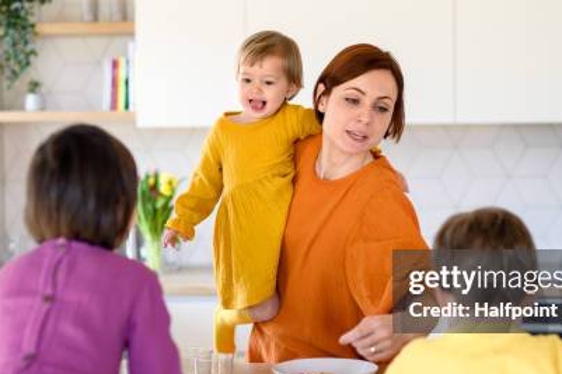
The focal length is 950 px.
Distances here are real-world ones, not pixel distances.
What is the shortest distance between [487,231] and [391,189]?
0.75m

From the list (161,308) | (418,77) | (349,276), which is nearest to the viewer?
(161,308)

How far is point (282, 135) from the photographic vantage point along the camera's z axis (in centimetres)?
247

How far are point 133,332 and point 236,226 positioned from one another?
3.11ft

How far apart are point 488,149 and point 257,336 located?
2051 millimetres

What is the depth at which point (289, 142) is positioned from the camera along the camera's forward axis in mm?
2473

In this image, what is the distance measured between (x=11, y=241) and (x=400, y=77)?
2739mm

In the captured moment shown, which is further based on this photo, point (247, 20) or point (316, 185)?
point (247, 20)

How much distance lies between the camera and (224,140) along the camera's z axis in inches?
100

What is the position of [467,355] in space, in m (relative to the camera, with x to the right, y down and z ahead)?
(0.29, 0.26, 1.46)

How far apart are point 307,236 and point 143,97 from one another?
1832mm

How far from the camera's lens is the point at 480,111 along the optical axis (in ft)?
12.3

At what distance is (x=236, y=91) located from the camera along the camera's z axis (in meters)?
3.86

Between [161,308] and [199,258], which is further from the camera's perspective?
[199,258]

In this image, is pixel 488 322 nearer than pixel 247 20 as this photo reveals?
Yes

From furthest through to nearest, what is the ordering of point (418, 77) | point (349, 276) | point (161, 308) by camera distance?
point (418, 77) > point (349, 276) > point (161, 308)

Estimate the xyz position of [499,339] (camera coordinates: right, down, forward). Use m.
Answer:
(0.34, 0.24, 1.49)

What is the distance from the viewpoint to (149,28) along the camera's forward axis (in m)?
3.91

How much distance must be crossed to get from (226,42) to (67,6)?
3.06 feet

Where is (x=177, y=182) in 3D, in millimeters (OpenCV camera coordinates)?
(-445, -18, 4105)

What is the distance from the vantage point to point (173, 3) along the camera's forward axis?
389 cm

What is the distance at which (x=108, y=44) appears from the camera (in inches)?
172

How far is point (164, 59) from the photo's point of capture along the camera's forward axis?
12.8 ft
